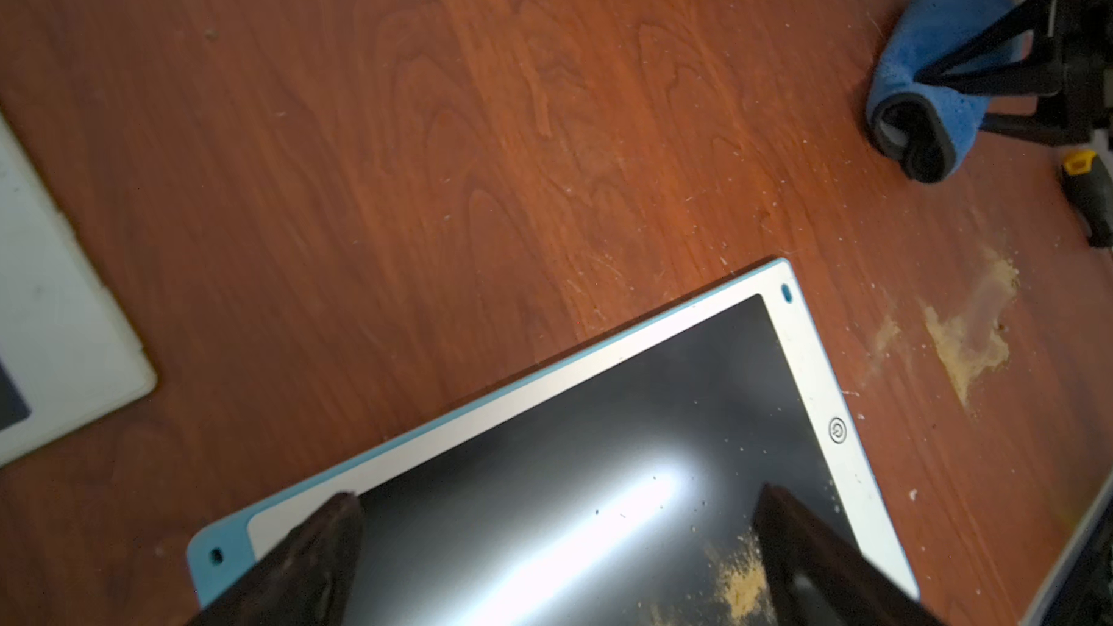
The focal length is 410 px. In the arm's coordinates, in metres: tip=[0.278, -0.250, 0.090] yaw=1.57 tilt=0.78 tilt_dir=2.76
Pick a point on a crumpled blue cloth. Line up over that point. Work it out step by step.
Crumpled blue cloth: at (930, 53)
Spot straight below the gripper: (497, 453)
Gap right in the picture ≈ 0.287 m
Gap up in the picture ≈ 0.230 m
Picture right, in the arm's axes = (cos(yaw), sin(yaw)) = (cos(1.57), sin(1.57)) = (0.001, 1.000)
Picture up, in the arm's axes = (-sin(yaw), cos(yaw)) = (-1.000, 0.001)
Move = gap right × picture right + gap up × picture up = 0.287 × (0.001, 1.000) + 0.230 × (-1.000, 0.001) = (-0.230, 0.287) m
Goal = tip + move = (0.278, -0.250) + (-0.230, 0.287) = (0.048, 0.037) m
Length of the move = √((-0.230)² + 0.287²) = 0.368 m
Lined up before the move (within 0.02 m)? 0.368 ≥ 0.02, so no
